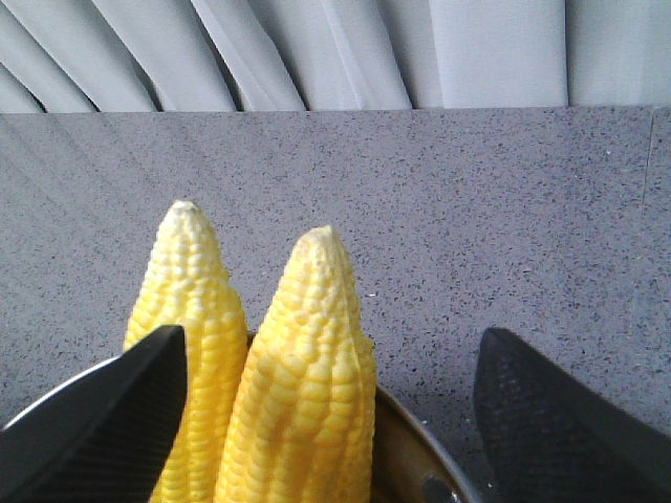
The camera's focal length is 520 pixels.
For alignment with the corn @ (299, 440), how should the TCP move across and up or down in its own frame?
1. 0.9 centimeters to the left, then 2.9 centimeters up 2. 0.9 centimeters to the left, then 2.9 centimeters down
2
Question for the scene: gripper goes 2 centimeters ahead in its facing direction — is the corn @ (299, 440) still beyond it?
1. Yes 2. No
2
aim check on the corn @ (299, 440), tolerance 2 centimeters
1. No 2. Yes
1
